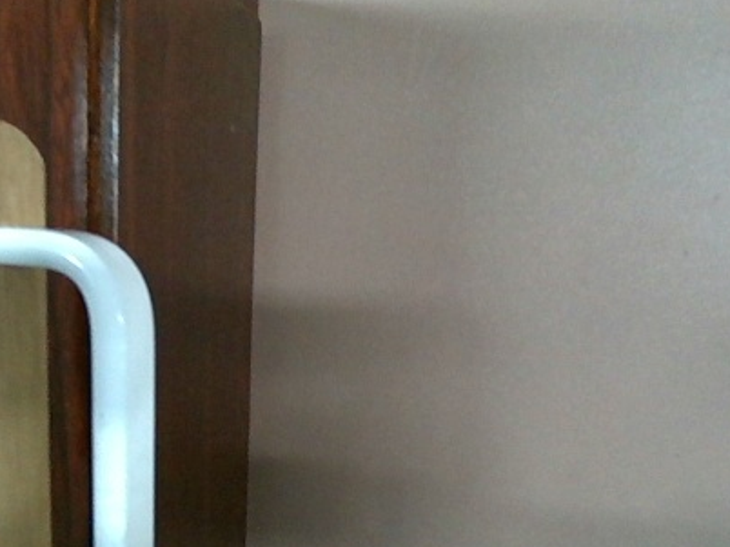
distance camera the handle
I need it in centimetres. 13.1 cm
